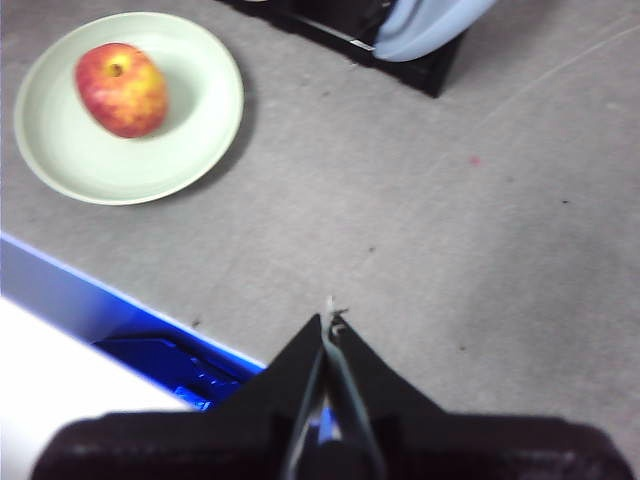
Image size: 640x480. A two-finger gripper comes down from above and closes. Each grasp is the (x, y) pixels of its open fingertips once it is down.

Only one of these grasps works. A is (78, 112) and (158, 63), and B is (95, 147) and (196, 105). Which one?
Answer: A

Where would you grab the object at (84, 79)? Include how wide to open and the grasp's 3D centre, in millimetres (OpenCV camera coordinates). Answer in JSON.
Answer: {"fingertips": [[77, 119], [172, 70]], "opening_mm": 90, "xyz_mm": [-175, -125, 393]}

